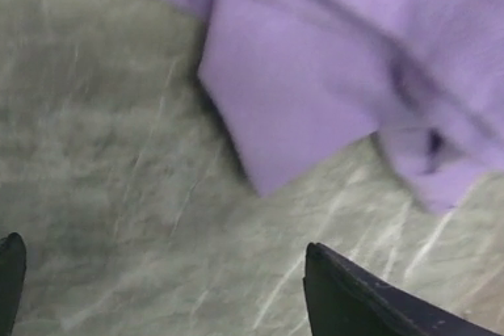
The off-center distance of the lavender cloth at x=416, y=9 from the gripper centerline is 7 centimetres to the right.
The axial distance from the jaws to the lavender cloth is 5 centimetres.
